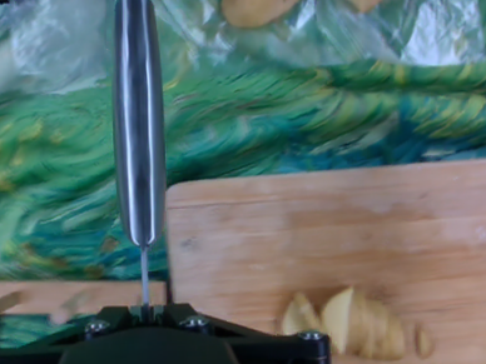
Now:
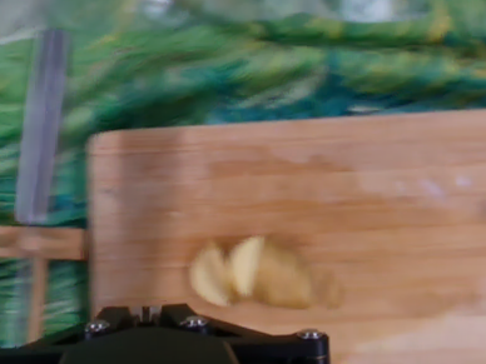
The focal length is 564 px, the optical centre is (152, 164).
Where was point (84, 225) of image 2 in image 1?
[166, 279]
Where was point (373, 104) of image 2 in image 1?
[445, 149]
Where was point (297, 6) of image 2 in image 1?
[361, 51]
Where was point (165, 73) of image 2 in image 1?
[234, 121]
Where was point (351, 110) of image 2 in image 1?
[424, 156]
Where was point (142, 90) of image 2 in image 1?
[214, 140]
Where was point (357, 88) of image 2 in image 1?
[429, 133]
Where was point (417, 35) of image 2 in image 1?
[480, 78]
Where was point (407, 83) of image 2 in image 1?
[480, 127]
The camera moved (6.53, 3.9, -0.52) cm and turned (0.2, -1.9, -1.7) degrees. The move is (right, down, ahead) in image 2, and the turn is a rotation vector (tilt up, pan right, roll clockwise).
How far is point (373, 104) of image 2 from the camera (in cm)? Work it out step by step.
Match in image 1: (445, 149)
Lens distortion: small
With the camera's turn undone = (445, 149) rotated by (-0.2, 1.9, 1.7) degrees = (469, 160)
Disparity in x = 469 - 373 = 96 px
Pixels from centre = 469 - 152 = 317 px
Depth = (focal length × move right - pixels from centre × move ahead) / disparity = (564 × 6.53 - 317 × (-0.52)) / 96 = (3682.92 - (-164.84)) / 96 = 3847.76 / 96 = 40.1 cm
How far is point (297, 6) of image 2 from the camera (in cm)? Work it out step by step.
Match in image 1: (361, 51)
Lens distortion: small
With the camera's turn undone = (361, 51) rotated by (-0.2, 1.9, 1.7) degrees = (386, 58)
Disparity in x = 386 - 297 = 89 px
Pixels from centre = 386 - 152 = 234 px
Depth = (focal length × move right - pixels from centre × move ahead) / disparity = (564 × 6.53 - 234 × (-0.52)) / 89 = (3682.92 - (-121.68)) / 89 = 3804.6 / 89 = 42.7 cm
